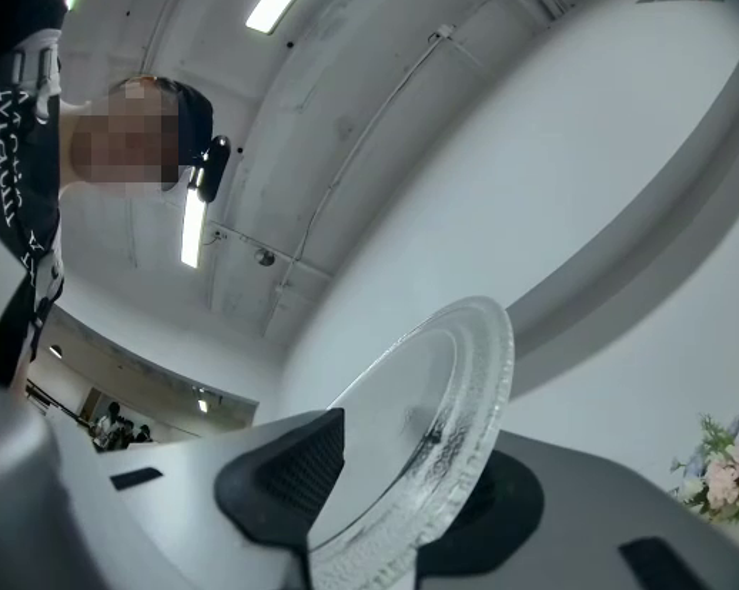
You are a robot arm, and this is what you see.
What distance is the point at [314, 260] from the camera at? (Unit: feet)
7.4 feet
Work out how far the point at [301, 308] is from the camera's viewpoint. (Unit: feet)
9.0 feet
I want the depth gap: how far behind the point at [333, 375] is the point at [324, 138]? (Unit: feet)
1.3 feet
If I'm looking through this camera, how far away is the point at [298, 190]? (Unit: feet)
6.2 feet
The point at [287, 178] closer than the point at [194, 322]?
yep
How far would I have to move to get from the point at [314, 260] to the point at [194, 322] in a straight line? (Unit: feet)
6.9 feet
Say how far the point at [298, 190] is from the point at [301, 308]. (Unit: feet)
4.7 feet
